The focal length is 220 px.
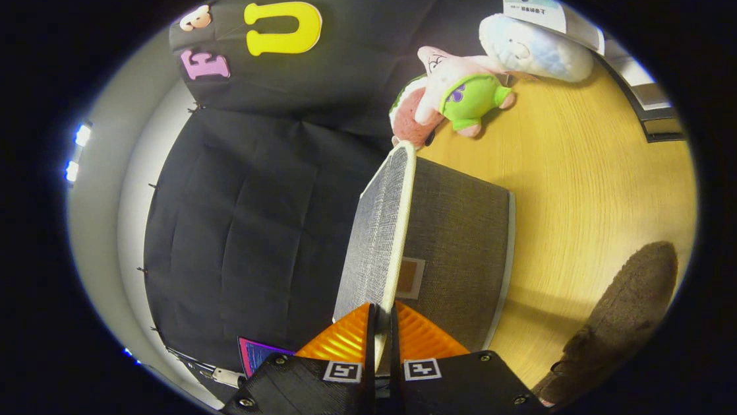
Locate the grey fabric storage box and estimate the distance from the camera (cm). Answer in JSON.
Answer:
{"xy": [460, 254], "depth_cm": 18.6}

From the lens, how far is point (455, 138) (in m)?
0.442

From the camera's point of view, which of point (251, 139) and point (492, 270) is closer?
point (492, 270)

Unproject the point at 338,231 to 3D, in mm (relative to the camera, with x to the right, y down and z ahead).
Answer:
(-139, 128, 984)

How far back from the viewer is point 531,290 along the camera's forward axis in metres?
0.164

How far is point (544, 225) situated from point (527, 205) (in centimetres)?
4.2

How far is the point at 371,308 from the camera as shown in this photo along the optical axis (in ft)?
0.430

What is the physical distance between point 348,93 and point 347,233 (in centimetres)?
69.5

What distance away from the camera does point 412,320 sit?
110 mm

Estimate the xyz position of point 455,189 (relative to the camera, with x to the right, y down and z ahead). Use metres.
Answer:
(0.085, -0.022, 0.201)

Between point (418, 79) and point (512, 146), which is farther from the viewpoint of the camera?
point (418, 79)

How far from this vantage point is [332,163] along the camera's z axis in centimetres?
103.6

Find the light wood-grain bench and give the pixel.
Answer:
(585, 168)

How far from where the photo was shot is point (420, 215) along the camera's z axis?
0.182 meters

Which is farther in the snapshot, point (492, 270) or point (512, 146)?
point (512, 146)

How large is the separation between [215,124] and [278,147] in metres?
0.524

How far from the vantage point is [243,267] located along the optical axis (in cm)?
88.3

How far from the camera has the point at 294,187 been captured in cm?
99.1

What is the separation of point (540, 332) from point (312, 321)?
1.007 meters
